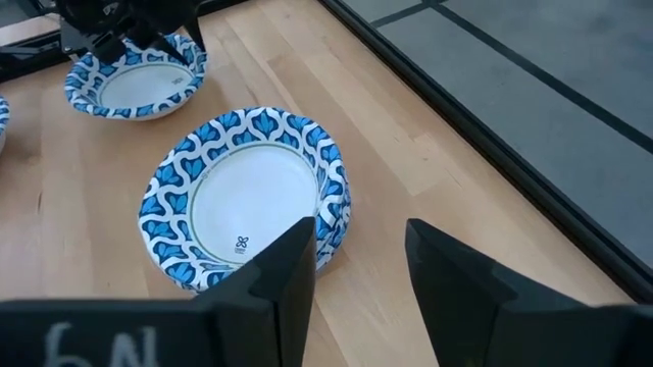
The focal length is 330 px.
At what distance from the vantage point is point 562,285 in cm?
29.0

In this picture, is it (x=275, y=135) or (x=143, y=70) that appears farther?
(x=143, y=70)

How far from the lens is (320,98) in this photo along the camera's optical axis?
453 millimetres

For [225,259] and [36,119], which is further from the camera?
[36,119]

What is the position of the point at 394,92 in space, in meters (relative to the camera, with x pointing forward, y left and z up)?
(0.448, -0.095, 0.123)

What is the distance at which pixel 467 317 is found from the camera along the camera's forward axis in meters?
0.069

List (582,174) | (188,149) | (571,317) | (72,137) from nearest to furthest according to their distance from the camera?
(571,317) → (188,149) → (72,137) → (582,174)

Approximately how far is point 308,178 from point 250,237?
77 mm

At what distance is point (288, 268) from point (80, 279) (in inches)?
14.25

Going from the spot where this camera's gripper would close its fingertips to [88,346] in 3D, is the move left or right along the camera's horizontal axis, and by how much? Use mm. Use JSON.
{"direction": "left", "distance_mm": 36}

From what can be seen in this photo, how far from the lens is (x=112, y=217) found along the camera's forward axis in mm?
368

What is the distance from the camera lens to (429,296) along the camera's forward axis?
0.087 meters

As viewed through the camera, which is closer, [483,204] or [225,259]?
[225,259]

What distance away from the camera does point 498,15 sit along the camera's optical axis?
2109 millimetres

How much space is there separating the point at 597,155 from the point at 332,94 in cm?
156.0

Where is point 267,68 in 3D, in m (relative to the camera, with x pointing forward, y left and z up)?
(0.500, 0.088, 0.173)

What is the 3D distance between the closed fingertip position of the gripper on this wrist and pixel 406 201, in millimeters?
255

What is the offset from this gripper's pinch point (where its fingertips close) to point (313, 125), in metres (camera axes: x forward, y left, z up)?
(0.196, 0.021, 0.071)

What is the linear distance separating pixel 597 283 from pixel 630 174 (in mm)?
1520

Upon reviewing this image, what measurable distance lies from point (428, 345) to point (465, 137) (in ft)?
0.782

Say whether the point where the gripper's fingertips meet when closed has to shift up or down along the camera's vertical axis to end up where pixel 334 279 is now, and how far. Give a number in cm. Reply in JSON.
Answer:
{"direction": "down", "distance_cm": 7.4}

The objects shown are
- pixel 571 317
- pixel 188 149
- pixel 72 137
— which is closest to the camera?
pixel 571 317

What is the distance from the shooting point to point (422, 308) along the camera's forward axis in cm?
9.1

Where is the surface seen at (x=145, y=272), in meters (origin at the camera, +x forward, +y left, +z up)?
(0.328, 0.181, -0.092)

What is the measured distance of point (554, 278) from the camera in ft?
0.964

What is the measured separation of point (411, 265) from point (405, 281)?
0.728 feet

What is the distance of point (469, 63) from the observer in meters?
1.855
